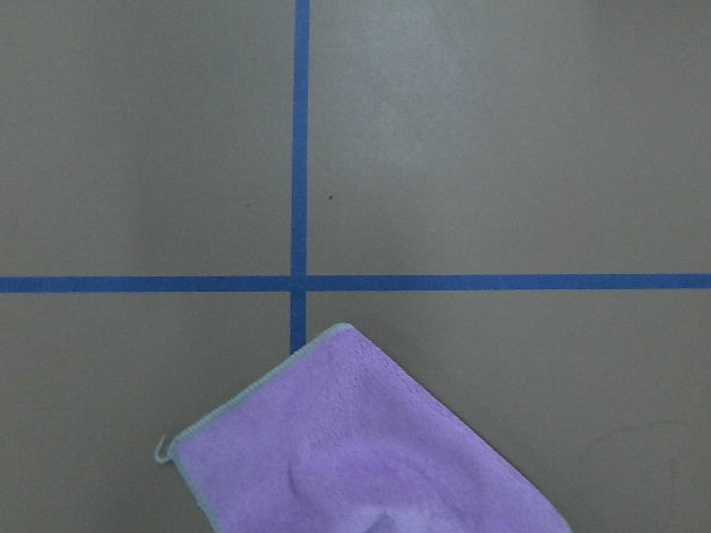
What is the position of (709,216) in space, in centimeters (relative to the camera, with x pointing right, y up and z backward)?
(23.7, 3.4, -36.2)

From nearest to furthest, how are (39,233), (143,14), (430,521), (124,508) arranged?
(430,521) → (124,508) → (39,233) → (143,14)

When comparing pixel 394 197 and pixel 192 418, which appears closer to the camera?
pixel 192 418

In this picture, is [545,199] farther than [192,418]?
Yes

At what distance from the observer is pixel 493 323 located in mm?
347

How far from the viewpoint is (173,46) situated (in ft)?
1.211

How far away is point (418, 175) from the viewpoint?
0.361m

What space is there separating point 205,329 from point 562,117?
0.908 feet

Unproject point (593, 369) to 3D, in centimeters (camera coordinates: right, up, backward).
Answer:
(15.1, -6.5, -34.5)

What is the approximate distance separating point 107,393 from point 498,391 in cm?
24.2

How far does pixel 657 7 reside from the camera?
1.261ft

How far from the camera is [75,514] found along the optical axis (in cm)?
32.2

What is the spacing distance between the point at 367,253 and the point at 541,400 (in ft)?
0.470

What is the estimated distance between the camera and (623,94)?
0.374 meters

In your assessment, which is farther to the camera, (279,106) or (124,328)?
(279,106)

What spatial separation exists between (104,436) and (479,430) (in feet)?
0.752

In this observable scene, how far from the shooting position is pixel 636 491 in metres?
0.334

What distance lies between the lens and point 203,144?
359 millimetres

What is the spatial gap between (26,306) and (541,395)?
1.078 ft

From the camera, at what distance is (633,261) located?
1.168 feet

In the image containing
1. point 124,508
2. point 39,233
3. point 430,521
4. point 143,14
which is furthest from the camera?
point 143,14

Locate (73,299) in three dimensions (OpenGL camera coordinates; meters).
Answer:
(-0.178, -0.021, -0.341)

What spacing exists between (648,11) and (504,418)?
0.304m
